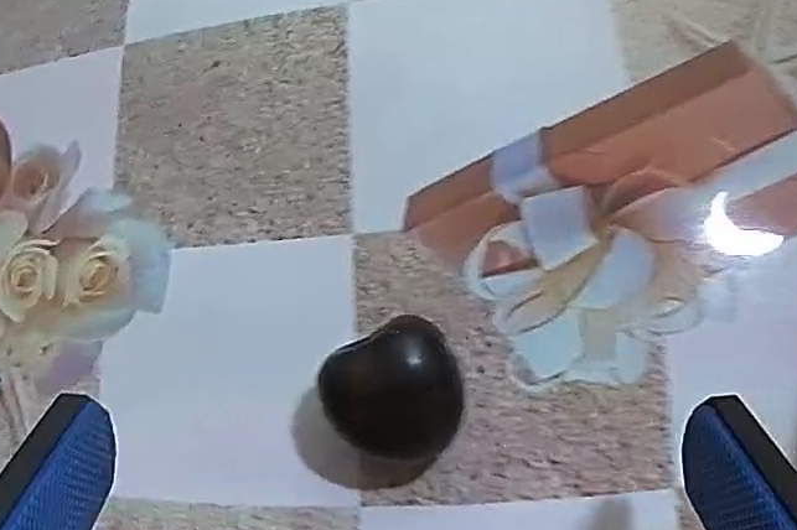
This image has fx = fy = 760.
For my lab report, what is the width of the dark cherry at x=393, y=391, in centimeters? 2.6
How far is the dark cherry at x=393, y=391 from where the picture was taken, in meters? 0.136
